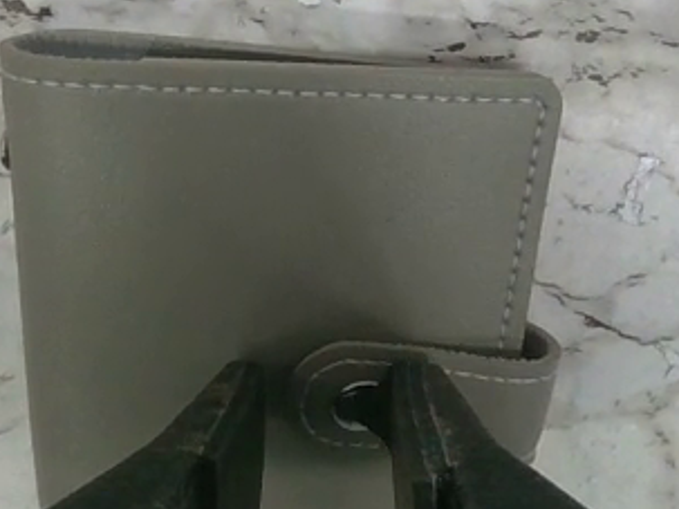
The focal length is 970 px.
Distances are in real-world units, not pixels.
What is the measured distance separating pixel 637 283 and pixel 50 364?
9.7cm

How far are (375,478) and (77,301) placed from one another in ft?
0.189

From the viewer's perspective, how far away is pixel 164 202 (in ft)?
0.468

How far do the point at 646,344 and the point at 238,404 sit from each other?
7.9 centimetres

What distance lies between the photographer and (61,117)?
0.446 ft

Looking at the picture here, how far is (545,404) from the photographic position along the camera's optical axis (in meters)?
0.162

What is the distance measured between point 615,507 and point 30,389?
10.9cm

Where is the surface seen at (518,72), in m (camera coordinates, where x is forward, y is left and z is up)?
(0.143, -0.027, 0.027)

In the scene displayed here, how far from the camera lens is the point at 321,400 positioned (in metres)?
0.156

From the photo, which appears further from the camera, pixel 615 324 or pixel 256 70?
pixel 615 324

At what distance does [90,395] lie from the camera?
0.157m

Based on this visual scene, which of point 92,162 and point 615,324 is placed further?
point 615,324

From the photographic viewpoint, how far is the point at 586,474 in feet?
0.589

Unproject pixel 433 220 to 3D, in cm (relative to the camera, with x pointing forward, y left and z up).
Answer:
(14.7, -1.4, 0.5)

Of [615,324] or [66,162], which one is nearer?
[66,162]

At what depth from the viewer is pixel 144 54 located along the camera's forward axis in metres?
0.139

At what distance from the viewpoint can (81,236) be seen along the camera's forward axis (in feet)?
0.473

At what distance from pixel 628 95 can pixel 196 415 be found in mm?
80

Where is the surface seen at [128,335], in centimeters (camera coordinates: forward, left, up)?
(15.2, 3.3, -1.3)

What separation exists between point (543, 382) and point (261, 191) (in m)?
0.057

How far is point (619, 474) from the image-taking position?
180 millimetres
